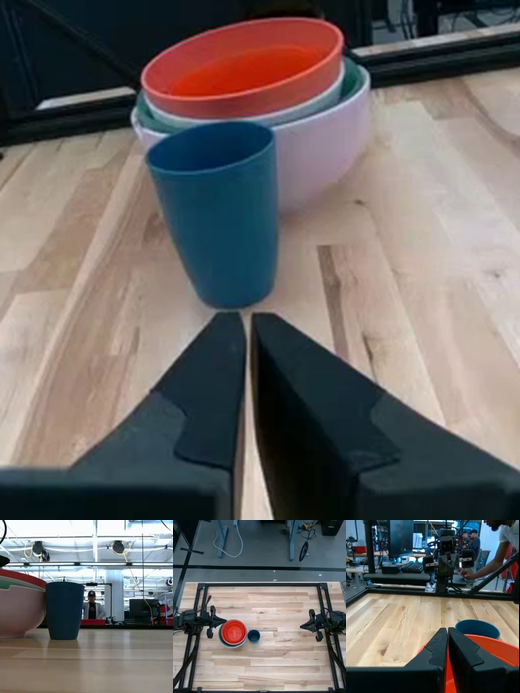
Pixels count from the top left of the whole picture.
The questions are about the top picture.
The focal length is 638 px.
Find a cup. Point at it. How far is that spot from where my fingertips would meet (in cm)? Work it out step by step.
Where the fingertips would meet: at (245, 335), depth ~ 10.9 cm
Cup: at (215, 213), depth ~ 35.9 cm
Forward = object depth - fingertip depth = 35.9 - 10.9 = 25.0 cm
Right of the fingertips ~ 0.7 cm
Down from the fingertips ~ -2.6 cm
Straight-line distance = sqrt(forward**2 + right**2 + down**2) = sqrt(25.0**2 + 0.7**2 + (-2.6)**2) = 25.1 cm
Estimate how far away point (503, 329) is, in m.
0.342
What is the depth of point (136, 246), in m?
0.504
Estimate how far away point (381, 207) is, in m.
0.483
